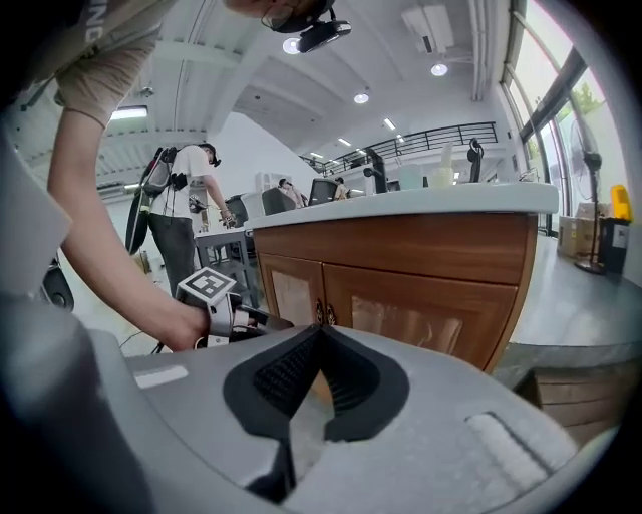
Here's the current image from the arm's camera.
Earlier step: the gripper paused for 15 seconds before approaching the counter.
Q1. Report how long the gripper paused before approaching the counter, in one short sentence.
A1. The gripper paused for 15 seconds.

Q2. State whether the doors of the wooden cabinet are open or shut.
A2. The cabinet doors are shut.

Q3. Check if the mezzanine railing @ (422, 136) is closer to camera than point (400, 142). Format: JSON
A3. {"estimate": true}

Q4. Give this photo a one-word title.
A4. Workshop

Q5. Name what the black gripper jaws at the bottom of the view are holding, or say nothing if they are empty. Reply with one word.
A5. Nothing

